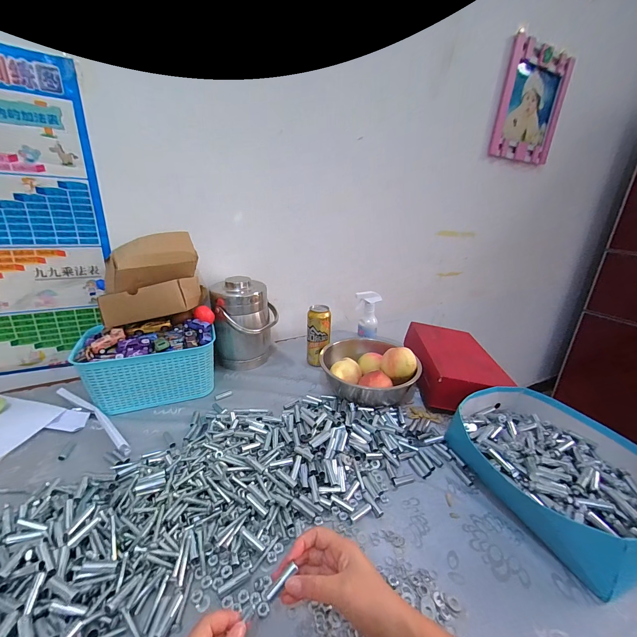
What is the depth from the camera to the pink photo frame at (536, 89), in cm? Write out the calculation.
Opposite edges: (546, 42), (516, 162)
Real size parallel to the image plane ≈ 46.1 cm
Size in the image = √((546 - 516)² + (162 - 42)²) = 124 px
Focal length ≈ 300 px
Depth = focal length × real size / size in the image = 300 × 46.1 / 124 = 111.5 cm
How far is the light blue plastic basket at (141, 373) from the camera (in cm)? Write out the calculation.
Opposite edges: (68, 361), (214, 377)
Real size parallel to the image plane ≈ 34.3 cm
Size in the image = √((214 - 68)² + (377 - 361)²) = 147 px
Depth = focal length × real size / size in the image = 300 × 34.3 / 147 = 70.0 cm
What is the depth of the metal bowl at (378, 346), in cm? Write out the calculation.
Opposite edges: (322, 369), (422, 369)
Real size parallel to the image plane ≈ 24.7 cm
Size in the image = 422 - 322 = 100 px
Depth = focal length × real size / size in the image = 300 × 24.7 / 100 = 74.1 cm
